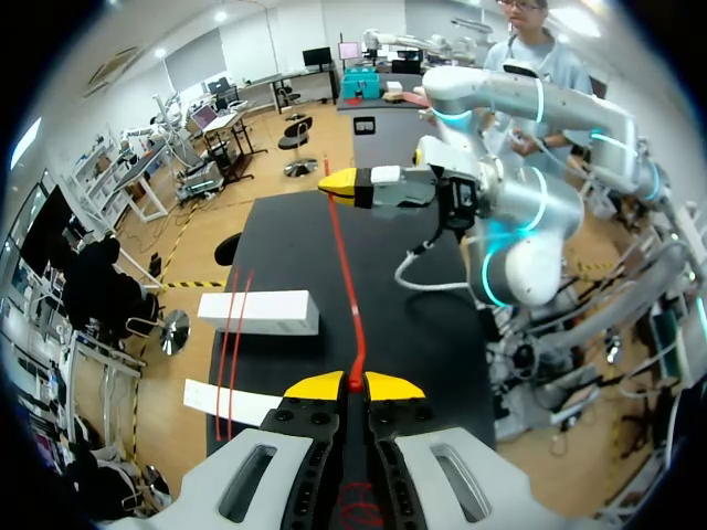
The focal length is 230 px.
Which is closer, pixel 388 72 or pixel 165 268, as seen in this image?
pixel 165 268

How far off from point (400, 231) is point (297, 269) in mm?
318

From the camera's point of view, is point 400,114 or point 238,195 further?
point 238,195

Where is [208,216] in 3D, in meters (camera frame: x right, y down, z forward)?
(-1.567, -0.584, 2.030)

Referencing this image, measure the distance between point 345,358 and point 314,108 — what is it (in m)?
4.397

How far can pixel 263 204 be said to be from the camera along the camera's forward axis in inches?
31.49

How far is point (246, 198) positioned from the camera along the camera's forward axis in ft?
6.925

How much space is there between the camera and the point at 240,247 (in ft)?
2.277

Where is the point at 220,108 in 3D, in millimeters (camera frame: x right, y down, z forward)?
(-2832, -3368, 3276)

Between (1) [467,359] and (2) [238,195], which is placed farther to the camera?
(2) [238,195]

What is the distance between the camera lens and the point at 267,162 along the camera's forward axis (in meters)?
2.465

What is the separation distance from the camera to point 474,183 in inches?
9.30

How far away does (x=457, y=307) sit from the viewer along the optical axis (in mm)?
543

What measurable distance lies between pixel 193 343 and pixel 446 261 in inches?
66.27

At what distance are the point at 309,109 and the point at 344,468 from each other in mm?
4635

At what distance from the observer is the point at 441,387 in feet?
1.462

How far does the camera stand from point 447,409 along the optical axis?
0.417 metres

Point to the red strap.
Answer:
(345, 276)
